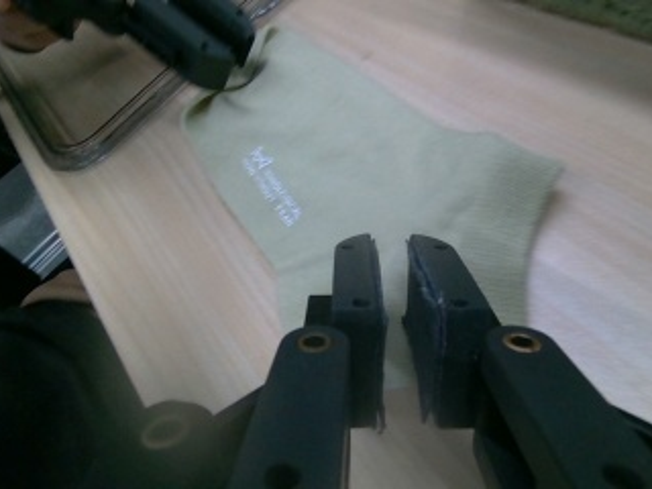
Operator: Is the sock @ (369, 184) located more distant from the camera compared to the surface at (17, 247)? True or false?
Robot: False
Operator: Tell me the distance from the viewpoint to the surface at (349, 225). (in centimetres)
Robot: Close to 15.0 centimetres.
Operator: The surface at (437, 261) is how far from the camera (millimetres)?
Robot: It's 87 millimetres away.
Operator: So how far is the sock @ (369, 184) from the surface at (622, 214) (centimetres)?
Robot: Close to 7.8 centimetres.
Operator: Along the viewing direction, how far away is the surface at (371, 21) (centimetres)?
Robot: Depth: 19.6 centimetres.
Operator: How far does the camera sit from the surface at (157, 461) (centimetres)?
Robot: Close to 5.1 centimetres.
